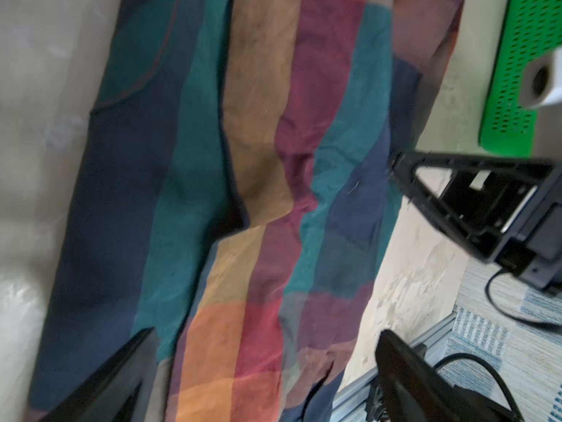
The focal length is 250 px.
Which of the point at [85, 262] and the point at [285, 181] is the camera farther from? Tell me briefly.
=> The point at [285, 181] lies farther out.
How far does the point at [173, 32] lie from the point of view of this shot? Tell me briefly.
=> Somewhere near 3.8 inches.
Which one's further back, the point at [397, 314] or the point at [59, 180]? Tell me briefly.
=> It's the point at [397, 314].
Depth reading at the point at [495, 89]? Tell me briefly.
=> 15.9 inches or so.
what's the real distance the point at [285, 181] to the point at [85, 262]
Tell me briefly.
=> Roughly 4.1 inches in a straight line.
